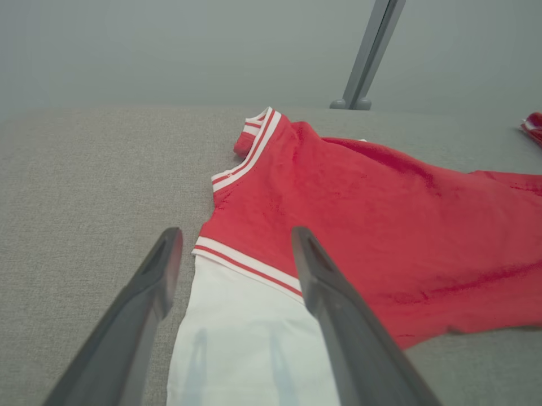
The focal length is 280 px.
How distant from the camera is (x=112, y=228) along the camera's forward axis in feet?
0.780

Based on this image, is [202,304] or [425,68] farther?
[425,68]

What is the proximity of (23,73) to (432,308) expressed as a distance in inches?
33.28

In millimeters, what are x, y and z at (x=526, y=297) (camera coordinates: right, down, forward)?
(192, 71, 224)

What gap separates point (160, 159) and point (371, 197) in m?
0.223

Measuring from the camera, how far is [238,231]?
23.9cm

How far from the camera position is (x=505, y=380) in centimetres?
20.9

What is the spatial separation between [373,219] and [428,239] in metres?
0.045

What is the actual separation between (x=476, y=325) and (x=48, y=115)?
0.525m

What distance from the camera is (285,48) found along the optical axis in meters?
0.615

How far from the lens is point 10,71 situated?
1.817 ft

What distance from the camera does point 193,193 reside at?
10.82 inches

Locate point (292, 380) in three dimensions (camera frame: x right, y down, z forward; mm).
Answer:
(13, 114, 183)

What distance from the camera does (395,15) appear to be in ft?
1.991

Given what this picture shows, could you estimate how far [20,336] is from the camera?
0.584 feet

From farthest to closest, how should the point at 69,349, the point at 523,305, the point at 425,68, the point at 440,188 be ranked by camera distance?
the point at 425,68
the point at 440,188
the point at 523,305
the point at 69,349

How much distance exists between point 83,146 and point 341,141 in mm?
296

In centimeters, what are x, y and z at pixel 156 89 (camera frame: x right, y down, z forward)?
(-27.4, -27.1, 64.0)

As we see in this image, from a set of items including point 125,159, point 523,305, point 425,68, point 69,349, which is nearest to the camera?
point 69,349

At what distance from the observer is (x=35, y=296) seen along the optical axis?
195mm

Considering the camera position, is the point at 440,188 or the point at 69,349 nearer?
the point at 69,349

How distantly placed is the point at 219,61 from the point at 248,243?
0.529 m

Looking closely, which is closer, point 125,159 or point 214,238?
point 214,238
